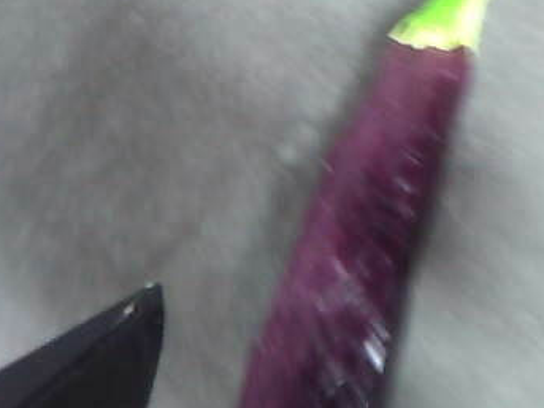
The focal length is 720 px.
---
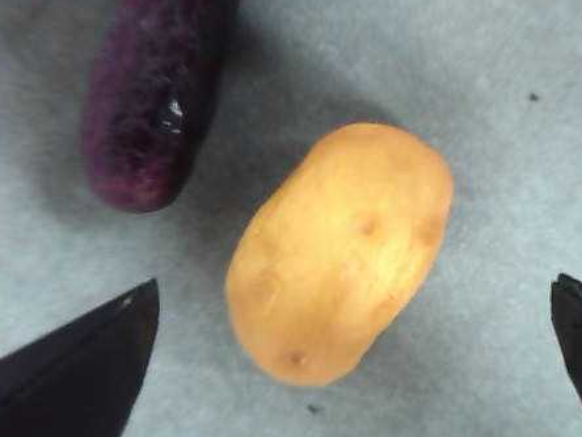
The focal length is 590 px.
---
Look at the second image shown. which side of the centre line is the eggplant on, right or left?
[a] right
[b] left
b
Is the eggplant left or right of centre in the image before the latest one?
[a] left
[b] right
b
